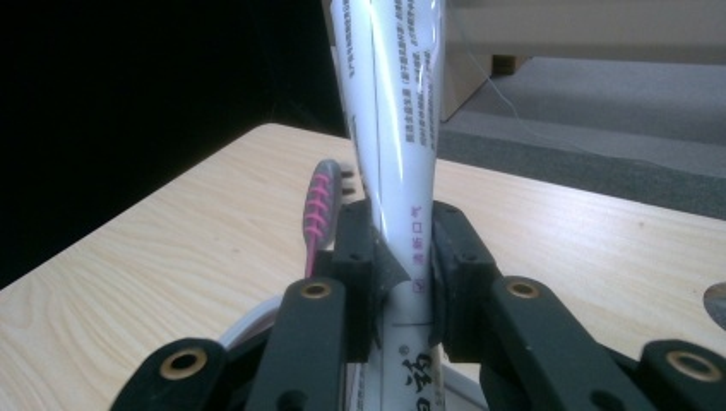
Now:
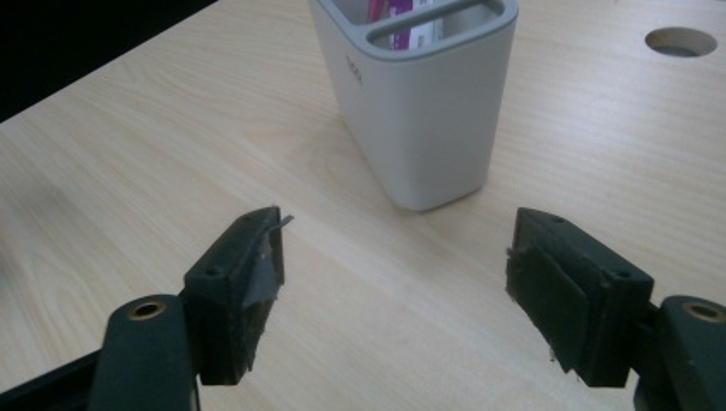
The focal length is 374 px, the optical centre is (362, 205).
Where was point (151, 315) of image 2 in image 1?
on the gripper
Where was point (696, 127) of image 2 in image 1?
out of view
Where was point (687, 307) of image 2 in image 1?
on the gripper
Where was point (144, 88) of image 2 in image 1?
[32, 340]
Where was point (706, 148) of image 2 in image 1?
out of view
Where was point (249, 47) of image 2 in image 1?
[181, 270]
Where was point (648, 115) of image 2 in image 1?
out of view
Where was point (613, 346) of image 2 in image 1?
on the gripper
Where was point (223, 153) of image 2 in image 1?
out of view
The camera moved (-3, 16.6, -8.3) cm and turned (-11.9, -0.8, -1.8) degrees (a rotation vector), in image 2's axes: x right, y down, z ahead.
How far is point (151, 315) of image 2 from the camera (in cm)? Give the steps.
Same point in image 1: it moves with the camera, so can't triangulate
Depth by eye ~ 6.3 cm
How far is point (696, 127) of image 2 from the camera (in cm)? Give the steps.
Same point in image 1: out of view, so can't triangulate
Depth by eye ~ 25.4 cm
